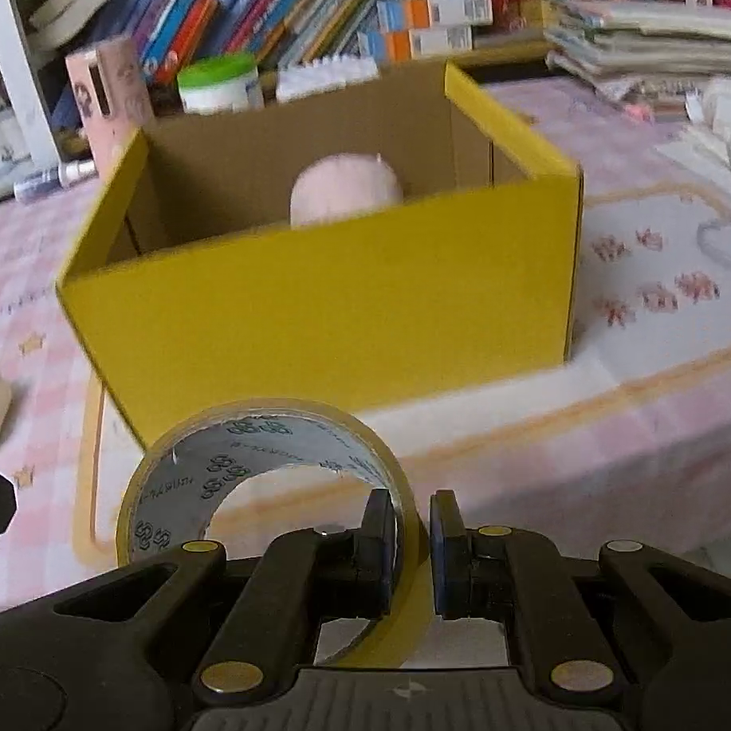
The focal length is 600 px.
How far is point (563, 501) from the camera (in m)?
0.288
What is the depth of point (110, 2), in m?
0.610
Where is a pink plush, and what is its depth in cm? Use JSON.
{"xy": [345, 183], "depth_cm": 37.0}
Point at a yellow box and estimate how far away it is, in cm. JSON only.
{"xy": [194, 298], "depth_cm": 24.9}
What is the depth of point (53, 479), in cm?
30.1
